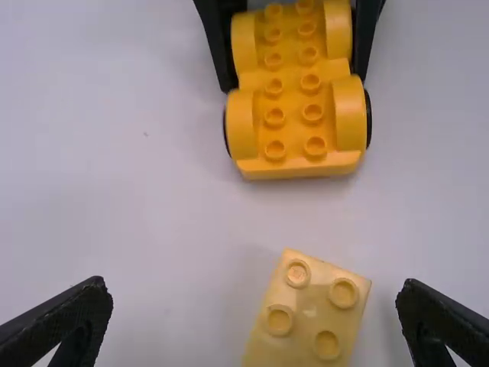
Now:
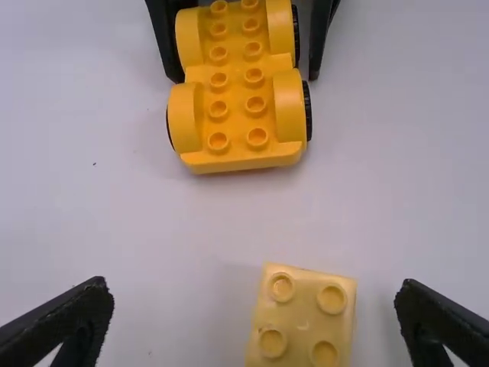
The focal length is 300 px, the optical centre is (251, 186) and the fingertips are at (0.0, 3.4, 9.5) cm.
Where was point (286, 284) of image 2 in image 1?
[301, 270]
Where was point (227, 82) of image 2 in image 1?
[283, 89]
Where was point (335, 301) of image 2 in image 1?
[345, 296]
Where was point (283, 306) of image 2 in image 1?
[295, 290]
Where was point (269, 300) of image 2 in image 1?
[282, 282]
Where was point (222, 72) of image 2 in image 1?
[278, 78]
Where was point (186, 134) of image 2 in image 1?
[244, 142]
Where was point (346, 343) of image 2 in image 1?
[350, 337]
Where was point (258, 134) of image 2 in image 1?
[316, 142]
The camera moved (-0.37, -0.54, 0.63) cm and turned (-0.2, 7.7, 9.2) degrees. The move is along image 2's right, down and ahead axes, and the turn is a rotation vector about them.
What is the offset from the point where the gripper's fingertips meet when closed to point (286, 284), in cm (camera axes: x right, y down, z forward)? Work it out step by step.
In image 1: (301, 270)
Lens distortion: small
With the camera's turn undone = (301, 270) rotated by (0.2, -7.7, -9.2) degrees = (273, 262)
Parallax in y = 262 - 284 = -22 px
Pixels from centre = 262 - 186 = 76 px
Depth = (focal length × move down - pixels from centre × move ahead) / parallax = (300 × (-0.54) - 76 × 0.63) / (-22) = (-162 - 47.88) / (-22) = -209.88 / (-22) = 9.5 cm
Right of the camera = (x - centre x) × depth / focal length = (286 - 251) × 9.5 / 300 = 1.1 cm
Down from the camera = (y - centre y) × depth / focal length = (284 - 186) × 9.5 / 300 = 3.1 cm
Offset = (right, down, depth) - fingertips = (1.1, 3.1, 9.5) - (0.0, 3.4, 9.5) = (1.1, -0.3, 0.0) cm
If I closed now, would that point be between the fingertips? yes
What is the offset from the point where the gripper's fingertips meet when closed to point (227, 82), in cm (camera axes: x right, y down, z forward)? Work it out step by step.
In image 1: (283, 89)
Lens distortion: small
With the camera's turn undone = (283, 89) rotated by (0.2, -7.7, -9.2) degrees = (227, 87)
Parallax in y = 87 - 82 = 5 px, too small to triangulate
Estimated depth ≈ 13.1 cm
Right of the camera = (x - centre x) × depth / focal length = (227 - 251) × 13.1 / 300 = -1.0 cm
Down from the camera = (y - centre y) × depth / focal length = (82 - 186) × 13.1 / 300 = -4.5 cm
Offset = (right, down, depth) - fingertips = (-1.0, -4.5, 13.1) - (0.0, 3.4, 9.5) = (-1.0, -7.9, 3.6) cm
If I closed now, would that point be between the fingertips? no
